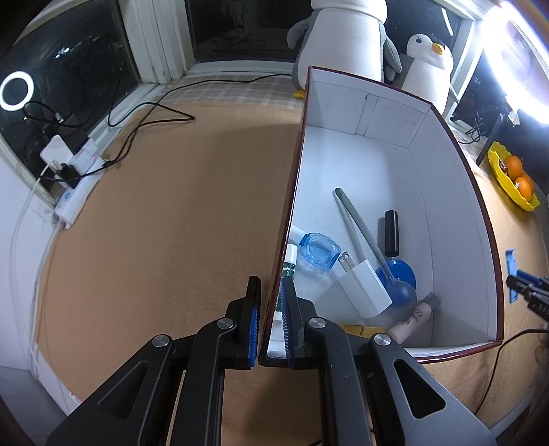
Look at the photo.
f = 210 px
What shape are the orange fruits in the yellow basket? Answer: Round, like balls
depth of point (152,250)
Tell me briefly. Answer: 8.2 in from the camera.
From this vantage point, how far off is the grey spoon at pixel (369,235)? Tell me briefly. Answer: Maybe 8.3 in.
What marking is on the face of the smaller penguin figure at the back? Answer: It has an orange patch that looks like a beak.
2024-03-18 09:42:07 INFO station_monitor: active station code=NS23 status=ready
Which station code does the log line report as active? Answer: The active station code is NS23.
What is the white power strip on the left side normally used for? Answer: It is used to supply electricity to several plugged-in devices.
